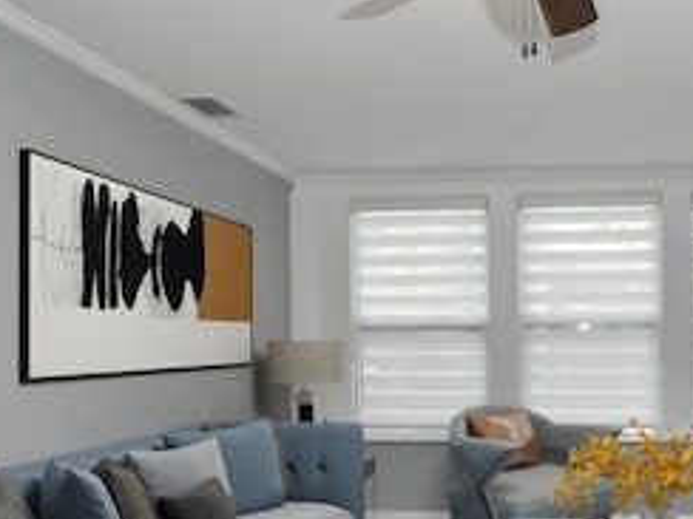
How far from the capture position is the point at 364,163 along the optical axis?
19.9ft

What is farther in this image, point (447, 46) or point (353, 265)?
point (353, 265)

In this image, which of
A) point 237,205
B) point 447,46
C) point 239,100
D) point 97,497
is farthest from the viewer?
point 237,205

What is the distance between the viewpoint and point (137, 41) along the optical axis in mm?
3850

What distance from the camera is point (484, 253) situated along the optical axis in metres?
6.18

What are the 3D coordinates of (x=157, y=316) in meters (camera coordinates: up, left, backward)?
(-0.29, 0.86, -4.54)

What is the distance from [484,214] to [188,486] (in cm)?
335

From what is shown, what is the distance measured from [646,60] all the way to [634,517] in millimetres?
3041

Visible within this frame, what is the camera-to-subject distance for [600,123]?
15.7 ft

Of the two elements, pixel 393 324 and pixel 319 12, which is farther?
pixel 393 324

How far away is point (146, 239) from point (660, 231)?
3.30 metres

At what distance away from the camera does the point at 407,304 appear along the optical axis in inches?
249

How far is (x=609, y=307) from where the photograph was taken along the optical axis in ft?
19.4

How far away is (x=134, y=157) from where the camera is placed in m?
4.47

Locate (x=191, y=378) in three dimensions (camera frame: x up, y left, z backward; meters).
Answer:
(-0.64, 0.78, -4.91)

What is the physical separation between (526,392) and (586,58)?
9.37ft

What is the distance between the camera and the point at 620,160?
5.64m

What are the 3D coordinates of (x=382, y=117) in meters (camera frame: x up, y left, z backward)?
(0.73, -0.22, -4.88)

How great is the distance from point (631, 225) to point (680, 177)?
0.44 m

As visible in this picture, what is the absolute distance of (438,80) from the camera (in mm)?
4164

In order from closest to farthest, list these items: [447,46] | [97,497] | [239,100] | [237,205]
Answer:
[97,497] < [447,46] < [239,100] < [237,205]

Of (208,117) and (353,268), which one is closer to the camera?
(208,117)

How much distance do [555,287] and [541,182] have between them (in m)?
0.71
